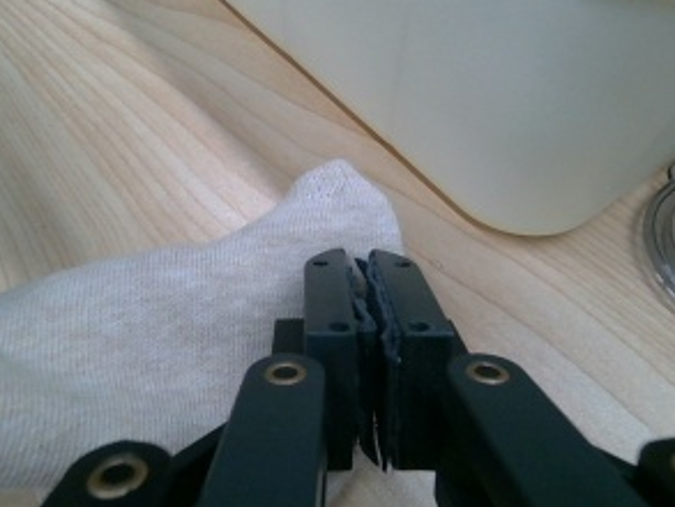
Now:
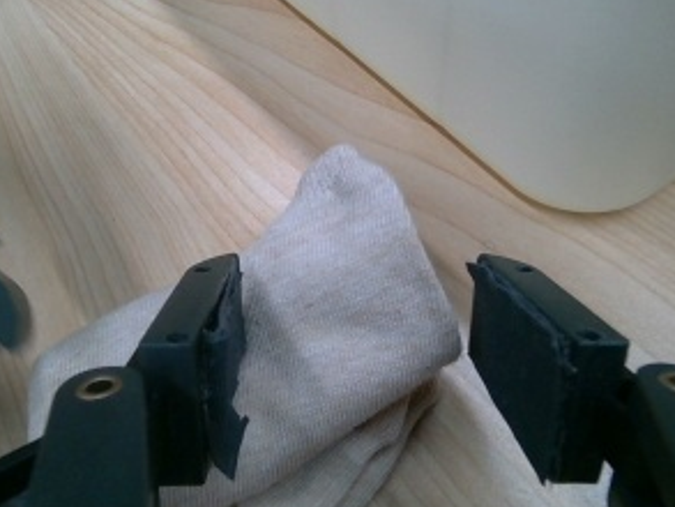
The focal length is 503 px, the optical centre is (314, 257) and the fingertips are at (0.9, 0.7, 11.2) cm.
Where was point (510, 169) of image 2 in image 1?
[457, 190]
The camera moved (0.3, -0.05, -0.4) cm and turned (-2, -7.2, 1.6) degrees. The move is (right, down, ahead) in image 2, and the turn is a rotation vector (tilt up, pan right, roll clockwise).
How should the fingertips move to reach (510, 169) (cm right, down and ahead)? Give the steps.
Same point in image 1: (457, 190)
Lens distortion: small
Without the rotation = (457, 190) rotated by (2, 7.2, -1.6) degrees = (527, 163)
Disparity in x = 527 - 510 = 17 px
Pixels from centre = 527 - 314 = 213 px
Depth = (focal length · move right - pixels from centre · move ahead) / disparity = (503 · 0.3 - 213 · (-0.4)) / 17 = (150.9 - (-85.2)) / 17 = 236.1 / 17 = 13.9 cm
Right of the camera = (x - centre x) · depth / focal length = (510 - 314) · 13.9 / 503 = 5.4 cm
Down from the camera = (y - centre y) · depth / focal length = (169 - 257) · 13.9 / 503 = -2.4 cm
From the fingertips = (right, down, depth) - fingertips = (5.4, -2.4, 13.9) - (0.9, 0.7, 11.2) = (4.5, -3.1, 2.7) cm
Between the fingers? no
